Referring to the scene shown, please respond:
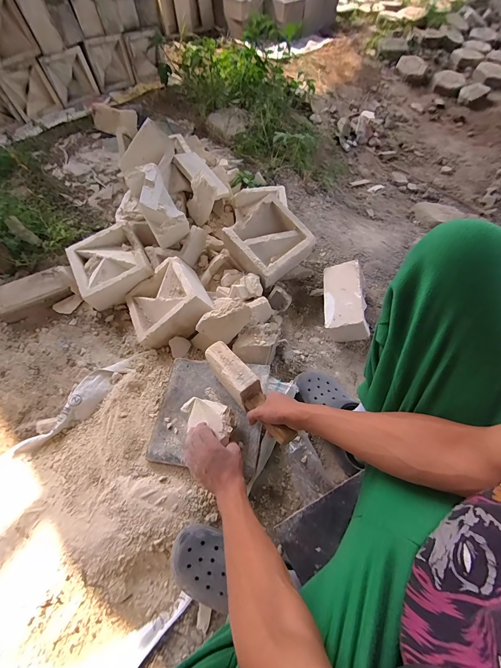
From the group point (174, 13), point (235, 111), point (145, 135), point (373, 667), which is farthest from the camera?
point (174, 13)

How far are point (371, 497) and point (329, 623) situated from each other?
148mm

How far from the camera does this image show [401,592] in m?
0.28

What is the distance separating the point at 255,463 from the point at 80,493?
0.38 metres

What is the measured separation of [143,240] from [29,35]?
3.674 ft

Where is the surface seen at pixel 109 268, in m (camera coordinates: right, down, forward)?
(-0.408, -0.186, 0.853)

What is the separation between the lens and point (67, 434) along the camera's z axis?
710 millimetres

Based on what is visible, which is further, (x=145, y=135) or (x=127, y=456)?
(x=145, y=135)

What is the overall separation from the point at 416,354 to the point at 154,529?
0.57m

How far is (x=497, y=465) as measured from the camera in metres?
0.27

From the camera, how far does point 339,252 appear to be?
96.7 cm

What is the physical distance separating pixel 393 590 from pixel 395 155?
1981 mm

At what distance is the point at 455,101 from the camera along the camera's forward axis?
6.124ft

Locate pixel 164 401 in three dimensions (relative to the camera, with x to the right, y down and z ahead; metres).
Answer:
(-0.202, 0.161, 0.680)

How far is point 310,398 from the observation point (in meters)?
0.67

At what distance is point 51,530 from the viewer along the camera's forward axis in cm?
57.5

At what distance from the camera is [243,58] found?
1380mm

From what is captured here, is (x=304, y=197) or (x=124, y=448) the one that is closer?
(x=124, y=448)

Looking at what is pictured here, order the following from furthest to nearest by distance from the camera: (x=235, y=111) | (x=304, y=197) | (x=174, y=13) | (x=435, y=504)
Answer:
(x=174, y=13)
(x=235, y=111)
(x=304, y=197)
(x=435, y=504)

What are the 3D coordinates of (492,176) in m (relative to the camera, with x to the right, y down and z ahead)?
(1.334, -0.863, 1.578)

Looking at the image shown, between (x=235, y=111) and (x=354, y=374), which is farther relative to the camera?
(x=235, y=111)

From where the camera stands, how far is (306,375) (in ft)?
2.31

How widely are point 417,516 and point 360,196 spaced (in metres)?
1.40
